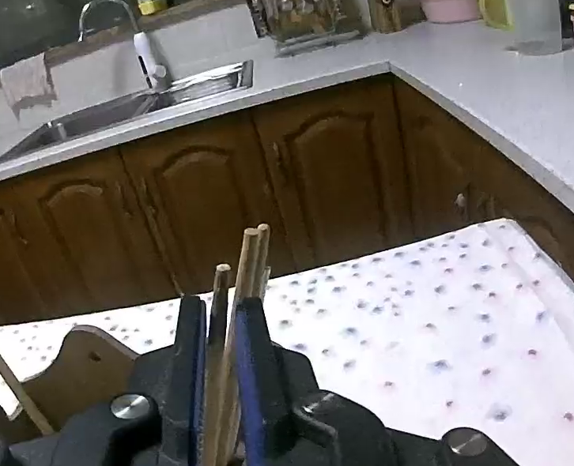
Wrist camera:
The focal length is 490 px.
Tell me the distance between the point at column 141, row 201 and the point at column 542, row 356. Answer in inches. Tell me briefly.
Roughly 43.1 inches in a straight line.

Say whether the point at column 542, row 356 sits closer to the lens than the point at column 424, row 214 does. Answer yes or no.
Yes.

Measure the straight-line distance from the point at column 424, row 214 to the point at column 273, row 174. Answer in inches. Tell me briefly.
Somewhere around 15.6 inches.

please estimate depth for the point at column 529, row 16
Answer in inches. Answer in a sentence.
Its depth is about 32.6 inches.

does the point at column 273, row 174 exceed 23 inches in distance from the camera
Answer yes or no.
Yes.

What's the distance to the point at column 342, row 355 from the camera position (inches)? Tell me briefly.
Around 16.2 inches.

